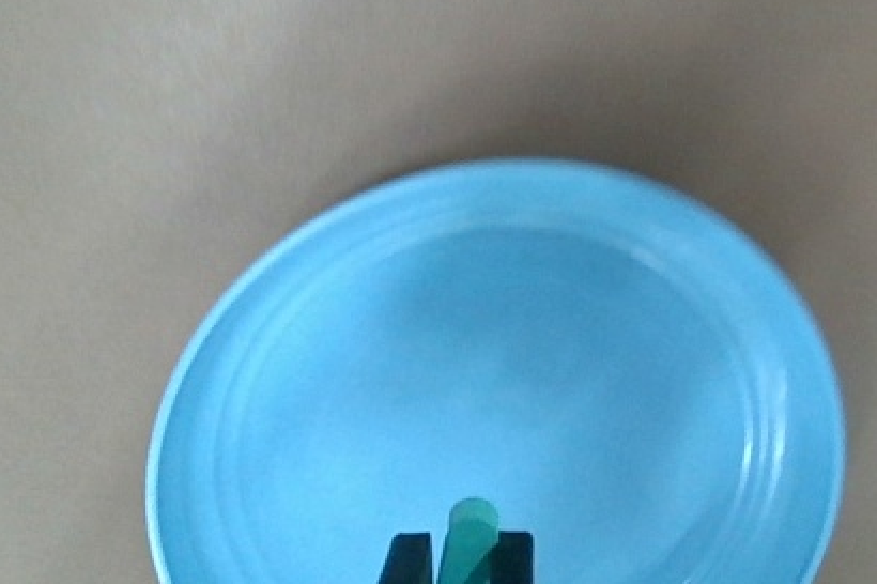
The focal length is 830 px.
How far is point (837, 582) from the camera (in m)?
0.286
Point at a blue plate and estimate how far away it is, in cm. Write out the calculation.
Location: (550, 339)
Edges: (160, 418), (840, 409)
Apparent span = sqrt((840 - 160)**2 + (418 - 409)**2) = 680 px
Real span ~ 18.5 cm
Distance = focal length * real span / apparent span = 830 * 18.5 / 680 = 22.6 cm
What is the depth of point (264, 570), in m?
0.244
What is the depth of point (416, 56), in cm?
22.4
